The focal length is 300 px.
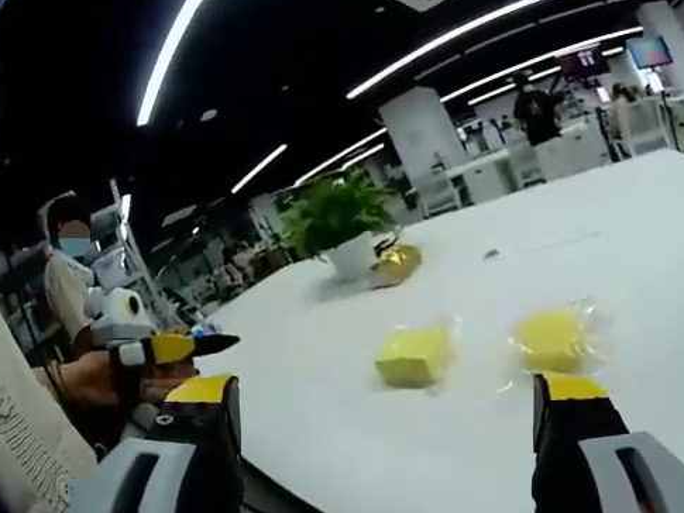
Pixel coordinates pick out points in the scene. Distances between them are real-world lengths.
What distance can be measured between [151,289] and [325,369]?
7.392ft

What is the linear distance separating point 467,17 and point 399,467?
15.051 feet

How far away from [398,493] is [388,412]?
128 mm

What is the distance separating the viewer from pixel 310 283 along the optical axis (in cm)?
123.7

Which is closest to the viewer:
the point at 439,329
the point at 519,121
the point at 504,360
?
the point at 504,360

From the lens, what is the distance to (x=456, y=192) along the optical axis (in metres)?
3.231

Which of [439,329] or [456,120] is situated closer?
[439,329]

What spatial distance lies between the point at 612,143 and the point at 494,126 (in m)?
3.138

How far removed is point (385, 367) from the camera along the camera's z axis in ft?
1.258

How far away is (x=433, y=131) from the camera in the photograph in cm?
511.5

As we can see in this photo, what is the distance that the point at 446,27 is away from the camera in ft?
9.979

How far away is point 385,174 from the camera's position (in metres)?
5.423

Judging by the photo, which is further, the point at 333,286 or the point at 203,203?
the point at 203,203

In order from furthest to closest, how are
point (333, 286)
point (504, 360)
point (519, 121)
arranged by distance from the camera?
point (519, 121)
point (333, 286)
point (504, 360)

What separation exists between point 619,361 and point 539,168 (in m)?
2.835

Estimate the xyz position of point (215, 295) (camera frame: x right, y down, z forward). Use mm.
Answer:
(-2429, 733, 5284)

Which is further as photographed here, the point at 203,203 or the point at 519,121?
the point at 203,203

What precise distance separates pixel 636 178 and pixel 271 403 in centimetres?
106.5

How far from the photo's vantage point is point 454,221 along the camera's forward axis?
108.2cm

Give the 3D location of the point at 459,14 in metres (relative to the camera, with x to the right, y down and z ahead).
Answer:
(1.423, -3.261, 2.778)

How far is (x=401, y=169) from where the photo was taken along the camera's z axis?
209.77 inches

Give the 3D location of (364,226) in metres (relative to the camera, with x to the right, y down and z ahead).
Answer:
(0.068, -0.092, 0.898)

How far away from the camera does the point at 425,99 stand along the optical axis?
4.959 meters
